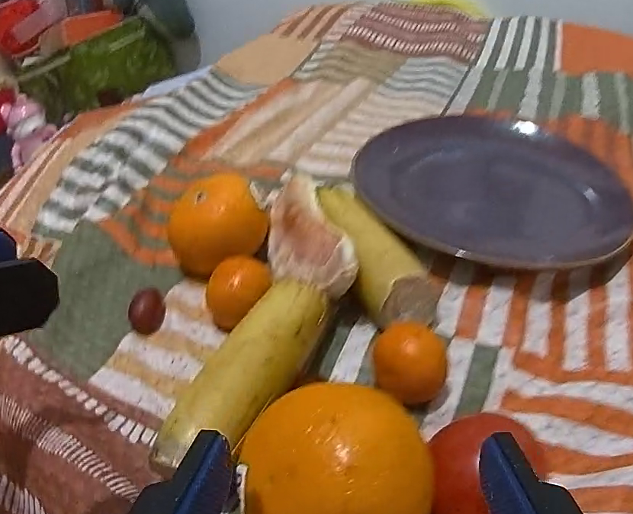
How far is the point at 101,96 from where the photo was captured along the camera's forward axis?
116.2 centimetres

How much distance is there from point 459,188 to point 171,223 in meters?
0.186

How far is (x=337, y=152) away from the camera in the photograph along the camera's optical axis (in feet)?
1.200

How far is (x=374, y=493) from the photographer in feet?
0.383

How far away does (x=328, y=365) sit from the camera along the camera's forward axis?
8.24 inches

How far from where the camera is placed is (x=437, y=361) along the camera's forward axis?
0.178 meters

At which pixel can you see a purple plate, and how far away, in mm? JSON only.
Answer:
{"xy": [496, 195], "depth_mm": 296}

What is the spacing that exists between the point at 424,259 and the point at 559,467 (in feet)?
0.447

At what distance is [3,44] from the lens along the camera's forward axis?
4.276 ft

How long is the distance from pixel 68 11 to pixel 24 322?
1685 mm

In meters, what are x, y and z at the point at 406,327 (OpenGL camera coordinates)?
(0.037, -0.029, -0.189)

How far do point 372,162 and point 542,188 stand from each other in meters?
0.118

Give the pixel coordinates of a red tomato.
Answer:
(468, 485)

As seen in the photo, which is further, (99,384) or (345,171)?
(345,171)

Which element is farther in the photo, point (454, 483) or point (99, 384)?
point (99, 384)

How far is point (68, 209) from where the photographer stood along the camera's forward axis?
383 millimetres

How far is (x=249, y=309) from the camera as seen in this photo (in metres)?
0.227

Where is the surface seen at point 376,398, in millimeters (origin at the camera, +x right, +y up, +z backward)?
(18, -43, -138)

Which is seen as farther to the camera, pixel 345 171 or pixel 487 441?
pixel 345 171
